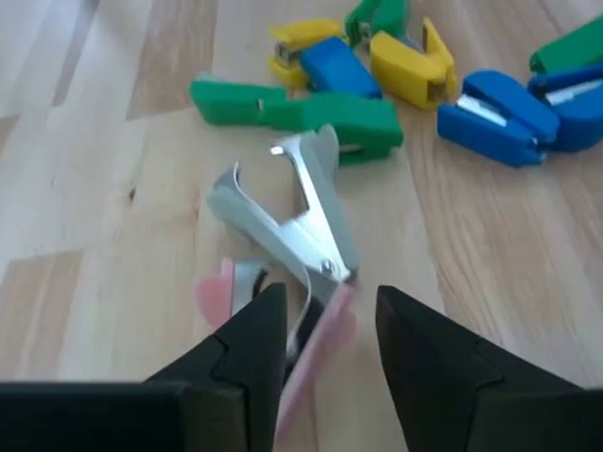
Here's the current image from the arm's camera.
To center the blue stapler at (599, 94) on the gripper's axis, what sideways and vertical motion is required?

right: 94 mm, up: 50 mm

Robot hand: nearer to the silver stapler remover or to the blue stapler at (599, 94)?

the silver stapler remover

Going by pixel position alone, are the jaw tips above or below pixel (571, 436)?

above

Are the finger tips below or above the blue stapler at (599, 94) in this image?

below

